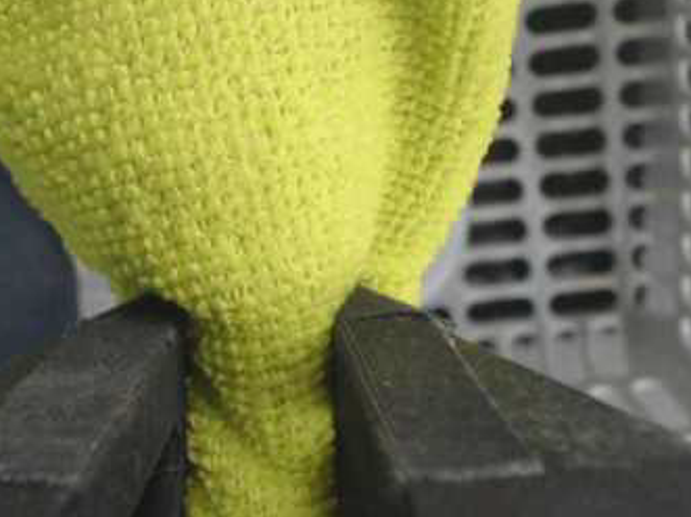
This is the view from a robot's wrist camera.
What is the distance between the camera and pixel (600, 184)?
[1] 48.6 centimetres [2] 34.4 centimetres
[1]
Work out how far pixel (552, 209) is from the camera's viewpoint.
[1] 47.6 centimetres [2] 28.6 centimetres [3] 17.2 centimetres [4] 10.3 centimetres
[1]
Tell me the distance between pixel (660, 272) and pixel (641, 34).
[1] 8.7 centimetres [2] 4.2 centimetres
[1]
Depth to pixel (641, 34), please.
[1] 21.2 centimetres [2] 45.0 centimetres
[2]
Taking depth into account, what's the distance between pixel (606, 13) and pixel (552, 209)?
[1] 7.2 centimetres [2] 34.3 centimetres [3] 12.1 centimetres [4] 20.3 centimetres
[1]
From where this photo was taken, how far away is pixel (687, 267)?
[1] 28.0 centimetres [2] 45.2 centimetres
[2]
